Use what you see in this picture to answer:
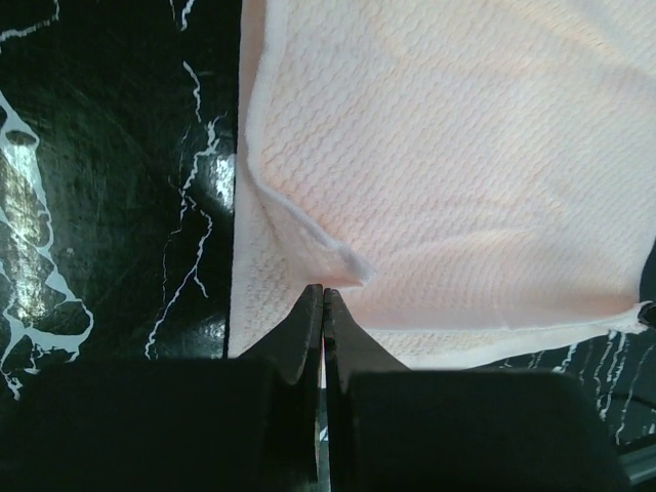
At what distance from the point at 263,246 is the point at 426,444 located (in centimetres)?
13.6

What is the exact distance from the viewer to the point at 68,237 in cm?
13.4

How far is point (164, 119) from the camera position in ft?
0.451

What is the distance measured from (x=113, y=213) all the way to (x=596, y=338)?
0.303 m

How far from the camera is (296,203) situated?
0.159 meters

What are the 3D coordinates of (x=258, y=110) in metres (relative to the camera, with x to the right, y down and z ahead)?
(-0.026, -0.051, 0.146)

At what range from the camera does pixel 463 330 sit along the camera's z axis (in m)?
0.204

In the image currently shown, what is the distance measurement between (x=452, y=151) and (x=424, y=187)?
0.068 feet

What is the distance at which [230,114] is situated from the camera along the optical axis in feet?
0.478

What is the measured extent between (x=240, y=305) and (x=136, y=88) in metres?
0.087

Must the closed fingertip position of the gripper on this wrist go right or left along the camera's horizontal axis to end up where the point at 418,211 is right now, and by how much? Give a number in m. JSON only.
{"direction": "right", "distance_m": 0.042}

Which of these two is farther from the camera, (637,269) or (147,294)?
(637,269)

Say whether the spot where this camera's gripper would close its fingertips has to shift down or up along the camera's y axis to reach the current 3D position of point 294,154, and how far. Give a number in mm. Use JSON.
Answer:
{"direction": "up", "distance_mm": 56}

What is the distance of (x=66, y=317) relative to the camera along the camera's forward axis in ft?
0.458

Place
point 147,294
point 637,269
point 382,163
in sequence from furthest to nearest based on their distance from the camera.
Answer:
point 637,269 → point 382,163 → point 147,294

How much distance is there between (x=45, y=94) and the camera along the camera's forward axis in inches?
4.84

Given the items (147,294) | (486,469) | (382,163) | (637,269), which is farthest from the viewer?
(637,269)

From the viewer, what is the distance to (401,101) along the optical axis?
16.5 cm

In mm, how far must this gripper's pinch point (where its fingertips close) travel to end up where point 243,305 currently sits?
37

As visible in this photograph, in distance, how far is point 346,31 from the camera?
0.149 meters

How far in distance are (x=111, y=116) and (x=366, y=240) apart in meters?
0.106

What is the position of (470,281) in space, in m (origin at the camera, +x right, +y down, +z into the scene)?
(0.071, 0.016, 0.201)

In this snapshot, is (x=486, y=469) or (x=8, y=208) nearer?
(x=486, y=469)

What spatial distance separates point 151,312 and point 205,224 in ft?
0.128

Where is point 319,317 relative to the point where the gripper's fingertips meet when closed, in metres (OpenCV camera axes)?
(-0.001, 0.000, -0.033)

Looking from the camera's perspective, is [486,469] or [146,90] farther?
[146,90]

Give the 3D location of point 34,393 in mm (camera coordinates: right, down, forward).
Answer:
(-24, 12, 32)
